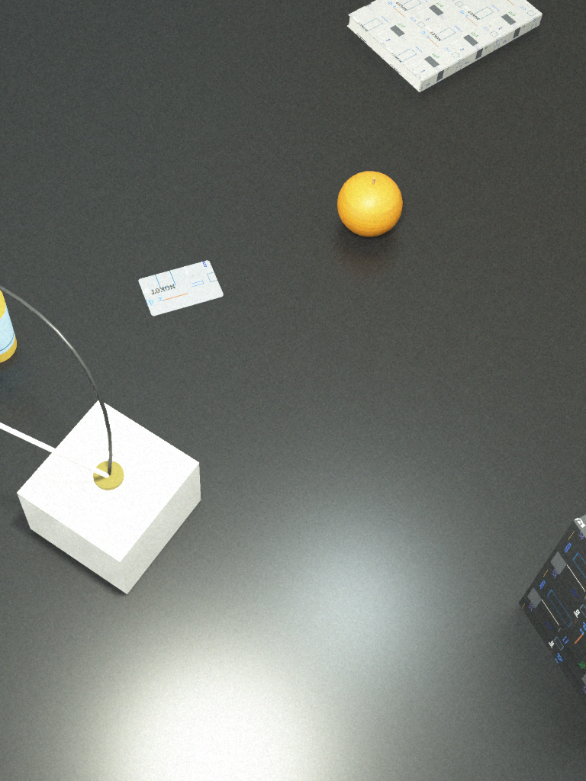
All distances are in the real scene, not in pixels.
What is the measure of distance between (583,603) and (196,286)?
56.6cm

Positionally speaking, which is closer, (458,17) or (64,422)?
(64,422)

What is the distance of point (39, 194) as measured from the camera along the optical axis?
1.349 m

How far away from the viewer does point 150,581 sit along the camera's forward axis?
1.113m

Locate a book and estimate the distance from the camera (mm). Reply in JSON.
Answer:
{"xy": [439, 33], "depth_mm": 1496}

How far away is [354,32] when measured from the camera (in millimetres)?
1515

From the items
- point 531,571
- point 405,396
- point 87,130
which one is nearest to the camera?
point 531,571

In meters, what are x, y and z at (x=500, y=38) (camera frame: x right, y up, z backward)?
(0.276, 0.469, -1.499)

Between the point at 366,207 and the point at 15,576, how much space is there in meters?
0.560

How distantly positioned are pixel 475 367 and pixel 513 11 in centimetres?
56.4

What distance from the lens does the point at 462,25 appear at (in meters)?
1.505

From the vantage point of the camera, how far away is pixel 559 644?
3.513 ft

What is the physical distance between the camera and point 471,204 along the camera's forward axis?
137.7 centimetres

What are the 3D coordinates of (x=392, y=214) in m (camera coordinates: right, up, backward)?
(0.115, 0.203, -1.298)

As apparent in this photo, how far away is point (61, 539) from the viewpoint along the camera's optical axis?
109.2 centimetres

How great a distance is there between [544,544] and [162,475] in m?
0.399

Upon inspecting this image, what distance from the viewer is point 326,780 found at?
102.6 centimetres

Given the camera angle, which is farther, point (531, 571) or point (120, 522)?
point (531, 571)
